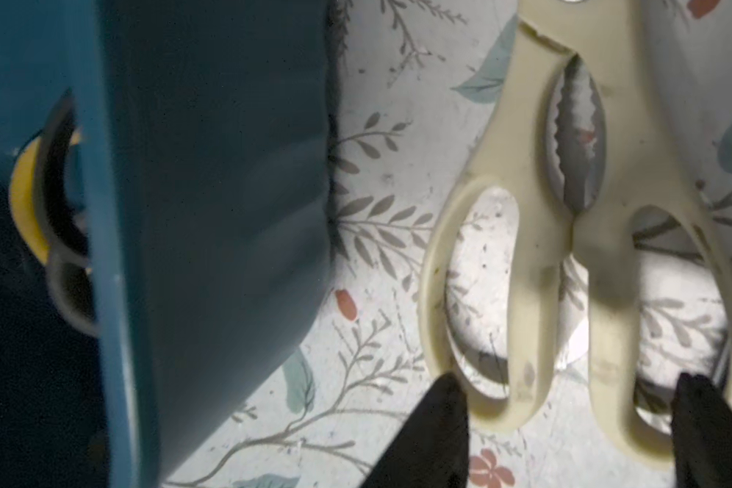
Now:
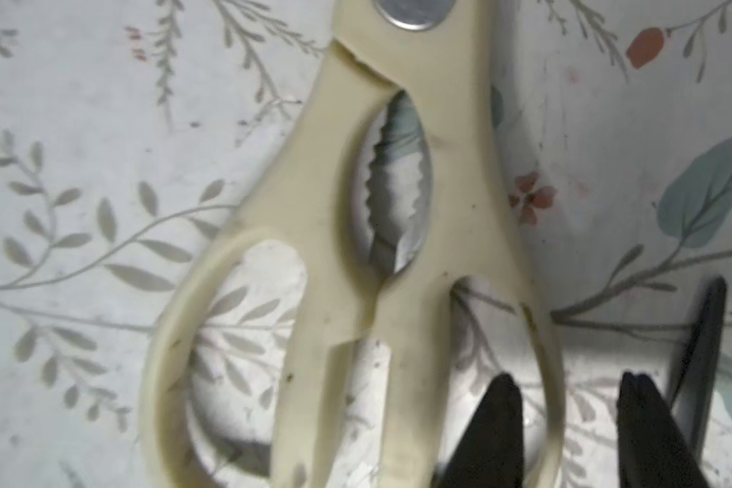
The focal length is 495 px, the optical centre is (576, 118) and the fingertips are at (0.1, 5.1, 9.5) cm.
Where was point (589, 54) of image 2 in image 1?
[655, 9]
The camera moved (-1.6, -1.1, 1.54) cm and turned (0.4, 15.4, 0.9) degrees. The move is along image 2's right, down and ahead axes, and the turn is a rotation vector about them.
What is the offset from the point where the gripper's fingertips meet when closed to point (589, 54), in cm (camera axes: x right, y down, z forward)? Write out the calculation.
Match in image 1: (655, 9)
Lens distortion: small
Corrected for the turn = (655, 9) rotated by (-0.4, -15.4, -0.9) degrees = (519, 13)
Disparity in x = 519 - 589 = -70 px
Pixels from centre = 519 - 576 = -57 px
Depth = (focal length * move right - pixels from centre * move ahead) / disparity = (495 * (-1.6) - (-57) * 1.54) / (-70) = (-792 - (-87.78)) / (-70) = -704.22 / (-70) = 10.1 cm
Right of the camera = (x - centre x) * depth / focal length = (589 - 576) * 10.1 / 495 = 0.3 cm
Down from the camera = (y - centre y) * depth / focal length = (54 - 118) * 10.1 / 495 = -1.3 cm
Offset = (right, down, depth) - fingertips = (0.3, -1.3, 10.1) - (0.1, 5.1, 9.5) = (0.2, -6.4, 0.6) cm
Between the fingers? no
